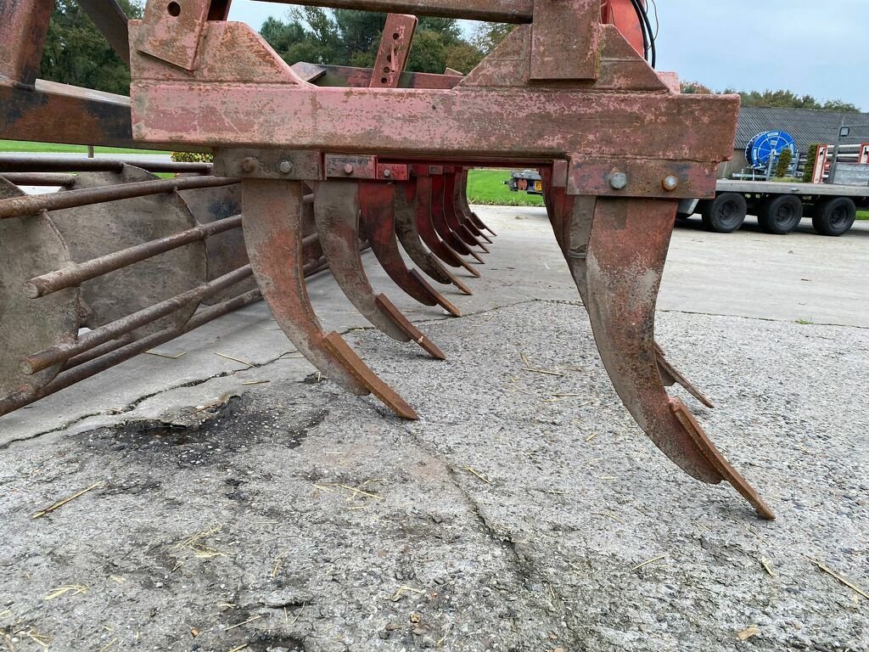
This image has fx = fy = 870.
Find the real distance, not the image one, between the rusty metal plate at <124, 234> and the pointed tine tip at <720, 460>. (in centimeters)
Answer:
approx. 135.3 centimeters
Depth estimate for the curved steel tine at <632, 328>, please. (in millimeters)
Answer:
approx. 1322 millimeters
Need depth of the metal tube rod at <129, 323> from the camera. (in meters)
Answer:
approx. 1.750 meters
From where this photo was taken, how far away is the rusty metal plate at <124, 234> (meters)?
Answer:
approx. 1.954 meters
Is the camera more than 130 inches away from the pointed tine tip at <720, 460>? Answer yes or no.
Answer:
no
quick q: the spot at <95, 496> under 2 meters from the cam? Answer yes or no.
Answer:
yes
